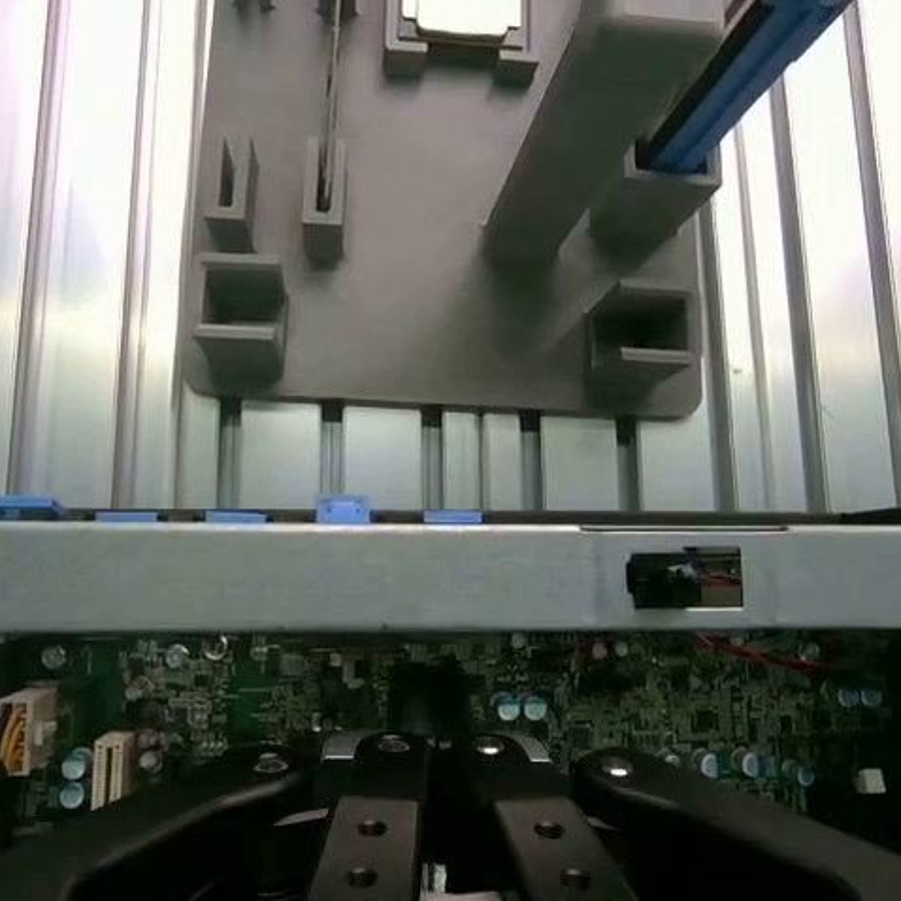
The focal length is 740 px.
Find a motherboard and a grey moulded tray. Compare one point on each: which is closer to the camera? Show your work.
Motherboard: at (768, 713), depth ≈ 26.8 cm
Grey moulded tray: at (442, 274), depth ≈ 30.4 cm
Comparison: 26.8 < 30.4
Closer: motherboard
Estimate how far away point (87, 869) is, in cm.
7.8
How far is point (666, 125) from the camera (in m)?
0.259
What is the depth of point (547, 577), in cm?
12.0
